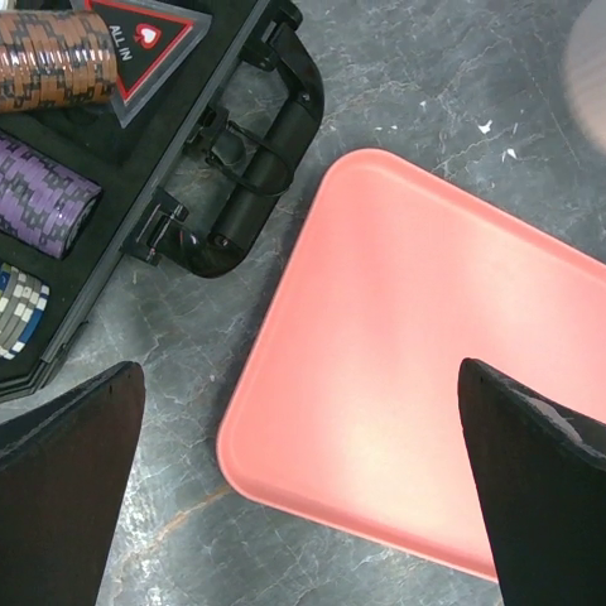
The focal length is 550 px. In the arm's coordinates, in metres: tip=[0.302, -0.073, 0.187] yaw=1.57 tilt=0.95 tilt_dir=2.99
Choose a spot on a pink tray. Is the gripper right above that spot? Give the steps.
Pink tray: at (428, 283)
Where the gripper would land: (238, 352)
Error right in the picture ≈ 0.121 m
Error up in the picture ≈ 0.041 m
Picture right, in the arm's axes = (cos(yaw), sin(yaw)) = (cos(1.57), sin(1.57)) = (0.001, 1.000)
Picture up, in the arm's axes = (-sin(yaw), cos(yaw)) = (-1.000, 0.001)
Move = error right × picture right + error up × picture up = 0.121 × (0.001, 1.000) + 0.041 × (-1.000, 0.001) = (-0.041, 0.121) m
New position = tip + move = (0.302, -0.073) + (-0.041, 0.121) = (0.261, 0.048) m
Distance to move = √((-0.041)² + 0.121²) = 0.128 m
Lined up (within 0.02 m)? 0.128 ≥ 0.02, so no
